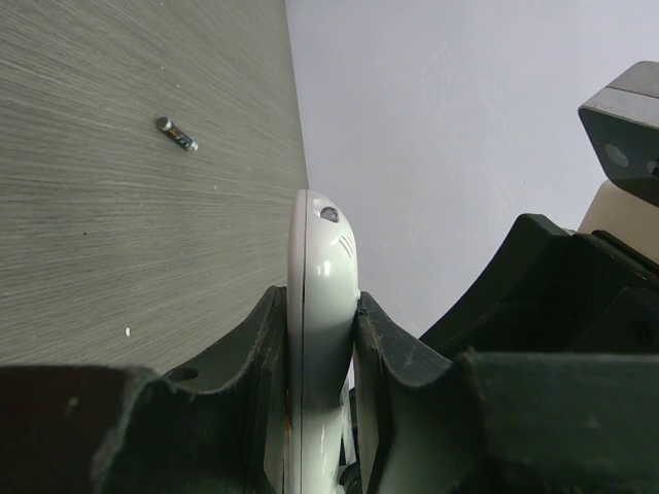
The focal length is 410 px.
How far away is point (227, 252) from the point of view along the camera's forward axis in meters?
0.385

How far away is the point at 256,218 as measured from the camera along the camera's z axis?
0.471 metres

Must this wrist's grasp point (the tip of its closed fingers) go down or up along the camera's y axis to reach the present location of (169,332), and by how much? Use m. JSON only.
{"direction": "down", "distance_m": 0.040}

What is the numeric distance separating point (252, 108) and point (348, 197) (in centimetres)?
30.0

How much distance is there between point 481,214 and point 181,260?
572mm

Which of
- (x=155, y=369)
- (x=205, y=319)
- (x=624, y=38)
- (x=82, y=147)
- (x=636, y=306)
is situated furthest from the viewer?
(x=624, y=38)

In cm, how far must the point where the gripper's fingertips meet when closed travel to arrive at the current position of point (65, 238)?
14.6

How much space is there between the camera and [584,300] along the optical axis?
0.148 metres

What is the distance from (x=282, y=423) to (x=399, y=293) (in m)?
0.662

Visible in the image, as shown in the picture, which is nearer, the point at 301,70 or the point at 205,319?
the point at 205,319

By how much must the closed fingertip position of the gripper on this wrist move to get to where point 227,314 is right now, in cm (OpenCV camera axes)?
(-9.1, 4.2, 22.1)

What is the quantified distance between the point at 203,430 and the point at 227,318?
0.332 m

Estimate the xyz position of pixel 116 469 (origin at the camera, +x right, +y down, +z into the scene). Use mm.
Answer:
(-18, 18, 33)

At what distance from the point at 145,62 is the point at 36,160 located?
0.134 metres

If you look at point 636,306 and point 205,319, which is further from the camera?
point 205,319

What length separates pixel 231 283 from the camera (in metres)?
0.385

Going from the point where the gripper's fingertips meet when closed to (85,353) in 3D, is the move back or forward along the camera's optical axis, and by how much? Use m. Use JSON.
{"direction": "forward", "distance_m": 0.060}

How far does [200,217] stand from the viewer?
0.342 meters

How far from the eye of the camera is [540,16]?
2.244 feet

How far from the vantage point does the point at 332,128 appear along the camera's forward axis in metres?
0.755

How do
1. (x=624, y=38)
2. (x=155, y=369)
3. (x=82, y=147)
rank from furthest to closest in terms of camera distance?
1. (x=624, y=38)
2. (x=155, y=369)
3. (x=82, y=147)

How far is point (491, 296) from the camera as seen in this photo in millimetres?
166

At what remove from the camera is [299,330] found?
111 millimetres

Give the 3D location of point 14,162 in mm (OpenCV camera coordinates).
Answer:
(-145, -40, 183)

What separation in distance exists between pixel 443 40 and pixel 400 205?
30.2 centimetres

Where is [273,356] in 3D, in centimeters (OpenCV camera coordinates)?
(-1.3, 2.5, 9.2)

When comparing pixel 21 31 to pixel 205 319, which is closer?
pixel 21 31
